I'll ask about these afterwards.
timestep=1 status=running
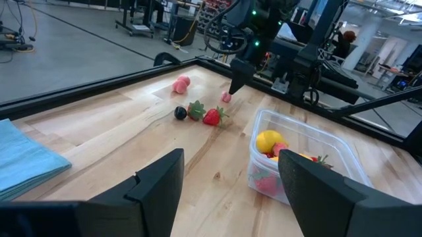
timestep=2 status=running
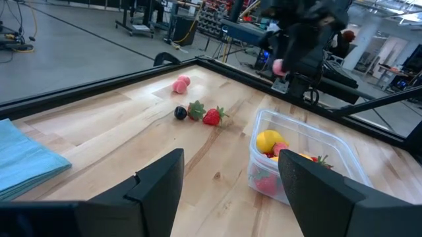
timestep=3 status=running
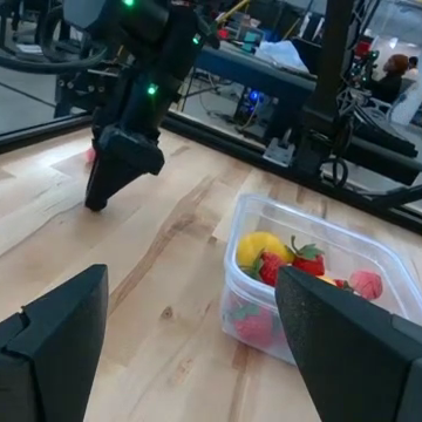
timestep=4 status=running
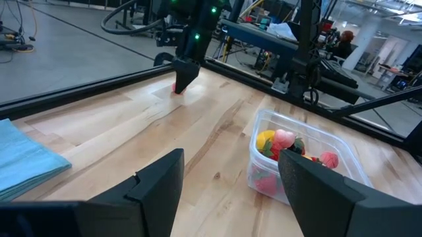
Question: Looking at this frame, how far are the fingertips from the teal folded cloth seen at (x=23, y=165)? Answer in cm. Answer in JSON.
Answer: {"estimate_cm": 26.1}

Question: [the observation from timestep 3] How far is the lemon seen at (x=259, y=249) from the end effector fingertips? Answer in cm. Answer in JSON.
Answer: {"estimate_cm": 29.4}

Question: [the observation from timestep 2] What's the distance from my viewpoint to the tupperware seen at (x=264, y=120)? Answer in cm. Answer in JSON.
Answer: {"estimate_cm": 41.7}

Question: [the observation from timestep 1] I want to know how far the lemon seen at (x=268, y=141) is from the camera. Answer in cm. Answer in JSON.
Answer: {"estimate_cm": 38.7}

